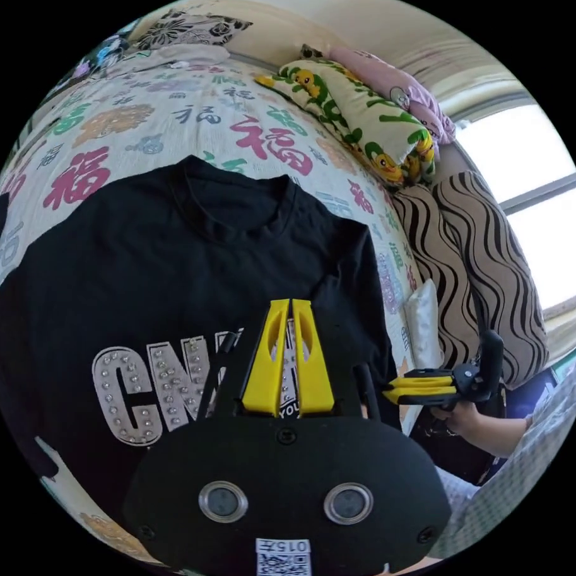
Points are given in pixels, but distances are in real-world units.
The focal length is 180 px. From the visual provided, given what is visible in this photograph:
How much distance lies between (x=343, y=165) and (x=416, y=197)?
441mm

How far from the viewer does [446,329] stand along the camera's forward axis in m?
0.587

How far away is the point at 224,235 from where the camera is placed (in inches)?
8.05

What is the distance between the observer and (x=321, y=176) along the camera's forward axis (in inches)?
15.64

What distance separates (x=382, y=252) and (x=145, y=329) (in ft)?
1.775

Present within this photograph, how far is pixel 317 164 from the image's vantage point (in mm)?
410

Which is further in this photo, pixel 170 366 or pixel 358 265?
pixel 358 265

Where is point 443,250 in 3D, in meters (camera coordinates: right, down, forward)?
(0.691, -0.176, 0.598)

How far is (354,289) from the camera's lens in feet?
0.991

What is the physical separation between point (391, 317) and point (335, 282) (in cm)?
22.2

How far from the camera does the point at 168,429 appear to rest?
12.0cm

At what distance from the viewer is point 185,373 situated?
15.0 cm

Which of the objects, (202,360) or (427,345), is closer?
(202,360)

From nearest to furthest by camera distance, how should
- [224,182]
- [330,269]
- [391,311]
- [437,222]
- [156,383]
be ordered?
[156,383], [224,182], [330,269], [391,311], [437,222]

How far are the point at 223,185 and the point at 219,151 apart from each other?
0.327 feet

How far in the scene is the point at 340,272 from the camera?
298 millimetres

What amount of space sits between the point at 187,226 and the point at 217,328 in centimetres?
12.3

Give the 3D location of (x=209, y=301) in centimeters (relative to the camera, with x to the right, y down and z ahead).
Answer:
(-8.5, 1.4, 18.2)

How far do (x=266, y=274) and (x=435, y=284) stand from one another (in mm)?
792

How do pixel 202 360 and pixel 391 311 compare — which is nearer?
pixel 202 360

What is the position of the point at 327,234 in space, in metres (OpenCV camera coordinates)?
(0.074, -0.100, 0.316)

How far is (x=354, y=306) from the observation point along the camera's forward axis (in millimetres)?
299

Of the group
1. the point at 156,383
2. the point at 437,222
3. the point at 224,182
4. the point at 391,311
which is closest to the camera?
the point at 156,383
